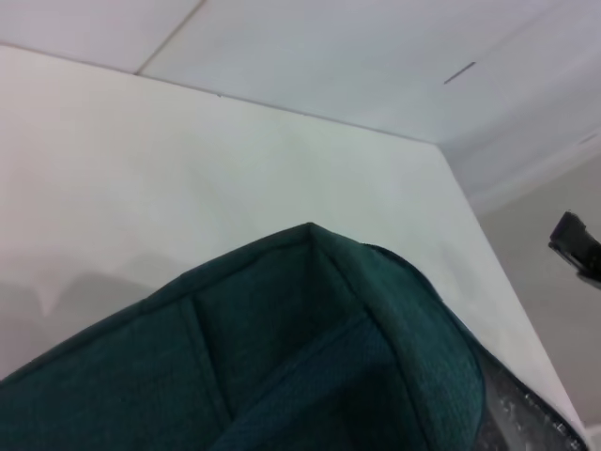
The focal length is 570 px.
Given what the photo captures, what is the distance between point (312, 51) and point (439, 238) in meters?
0.348

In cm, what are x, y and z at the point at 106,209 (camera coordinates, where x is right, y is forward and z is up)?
(-12.1, 37.0, 1.2)

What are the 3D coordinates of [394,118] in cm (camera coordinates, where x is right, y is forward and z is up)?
(12.8, 72.8, 13.9)

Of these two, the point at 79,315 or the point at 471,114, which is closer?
the point at 79,315

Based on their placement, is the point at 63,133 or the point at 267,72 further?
the point at 267,72

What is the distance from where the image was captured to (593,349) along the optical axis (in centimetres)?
149.5

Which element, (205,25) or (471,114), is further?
(471,114)

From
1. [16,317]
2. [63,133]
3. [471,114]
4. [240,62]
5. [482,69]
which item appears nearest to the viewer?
[16,317]

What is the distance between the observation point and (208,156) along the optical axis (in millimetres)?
471

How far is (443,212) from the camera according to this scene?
0.801 meters

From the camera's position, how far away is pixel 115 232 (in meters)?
0.367

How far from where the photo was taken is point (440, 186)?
0.834 metres

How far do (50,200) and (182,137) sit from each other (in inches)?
5.50

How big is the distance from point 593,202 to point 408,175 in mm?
909

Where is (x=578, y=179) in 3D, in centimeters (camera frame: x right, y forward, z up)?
(71.9, 146.0, 12.2)

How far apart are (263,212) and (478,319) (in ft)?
1.252

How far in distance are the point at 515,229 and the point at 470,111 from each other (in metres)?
0.847

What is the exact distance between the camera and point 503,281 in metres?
0.871

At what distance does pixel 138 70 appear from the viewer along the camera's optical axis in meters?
0.441

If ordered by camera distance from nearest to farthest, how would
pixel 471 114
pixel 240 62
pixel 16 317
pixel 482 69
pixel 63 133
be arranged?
pixel 16 317, pixel 63 133, pixel 240 62, pixel 482 69, pixel 471 114

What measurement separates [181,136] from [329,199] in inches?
7.30

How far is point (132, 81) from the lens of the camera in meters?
0.440

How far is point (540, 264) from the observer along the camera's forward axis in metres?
1.535
